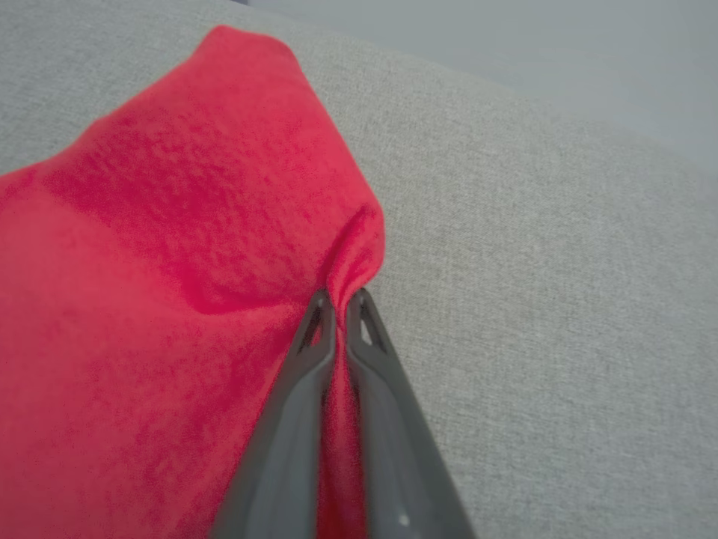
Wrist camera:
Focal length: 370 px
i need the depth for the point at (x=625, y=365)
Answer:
Roughly 191 millimeters.
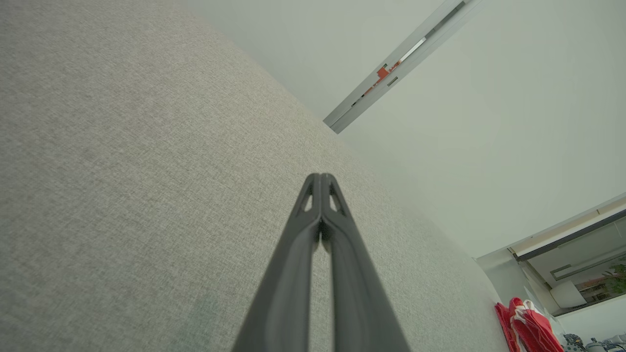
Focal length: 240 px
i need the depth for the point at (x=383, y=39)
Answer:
Roughly 643 millimeters.
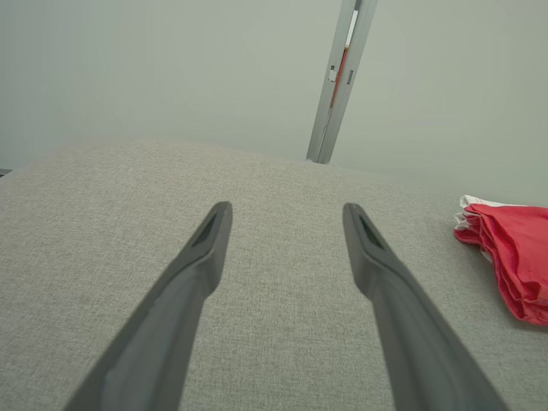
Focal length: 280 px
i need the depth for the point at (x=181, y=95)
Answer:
Roughly 719 millimeters.
